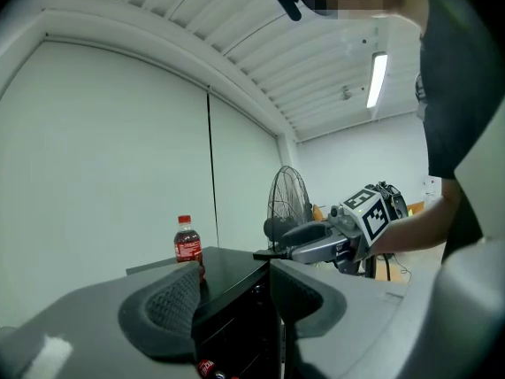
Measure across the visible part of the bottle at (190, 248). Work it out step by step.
Actual size ~ 5.4 cm
Opposite edges: (175, 251), (200, 247)
Size in pixels = sqrt((200 - 175)**2 + (251 - 247)**2) = 25 px
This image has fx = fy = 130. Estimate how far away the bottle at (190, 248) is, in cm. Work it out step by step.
Distance from the camera = focal length * actual size / size in pixels = 130 * 5.4 / 25 = 28.1 cm
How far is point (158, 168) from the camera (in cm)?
81.2
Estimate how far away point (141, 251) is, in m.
0.66
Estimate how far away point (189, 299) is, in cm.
7.9
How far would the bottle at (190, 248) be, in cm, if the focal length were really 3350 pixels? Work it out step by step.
Distance from the camera = focal length * actual size / size in pixels = 3350 * 5.4 / 25 = 723.6 cm
